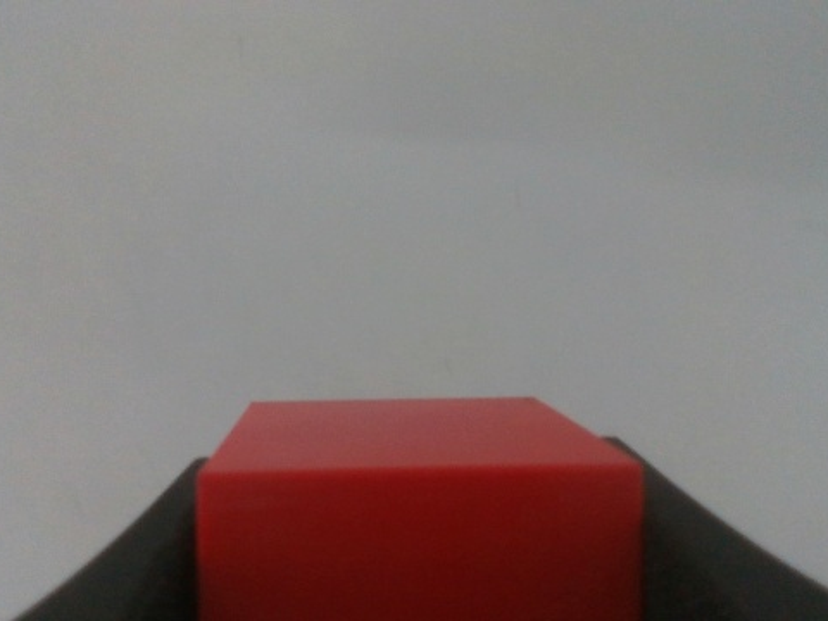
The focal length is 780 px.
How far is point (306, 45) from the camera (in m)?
0.26
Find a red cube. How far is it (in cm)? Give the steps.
Pixel: (444, 509)
Edge pixels: (197, 509), (640, 509)
Size in pixels = 640 - 197 = 443 px
Real size ≈ 5.4 cm
Depth = focal length * real size / size in pixels = 780 * 5.4 / 443 = 9.5 cm
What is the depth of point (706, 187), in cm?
27.1
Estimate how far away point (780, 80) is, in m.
0.28
